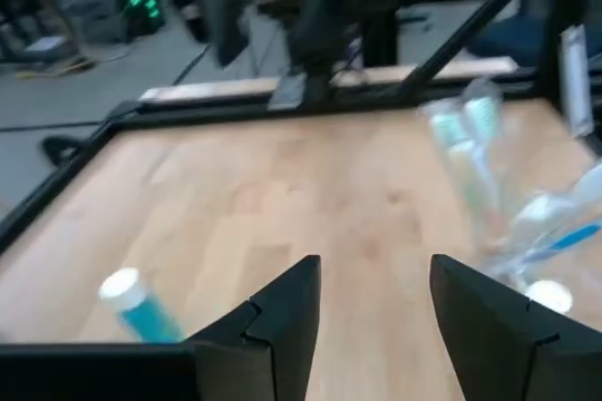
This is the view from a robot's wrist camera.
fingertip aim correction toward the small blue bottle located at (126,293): left: 16.3 centimeters, down: 9.1 centimeters
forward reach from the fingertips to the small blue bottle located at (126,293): 12.0 centimeters
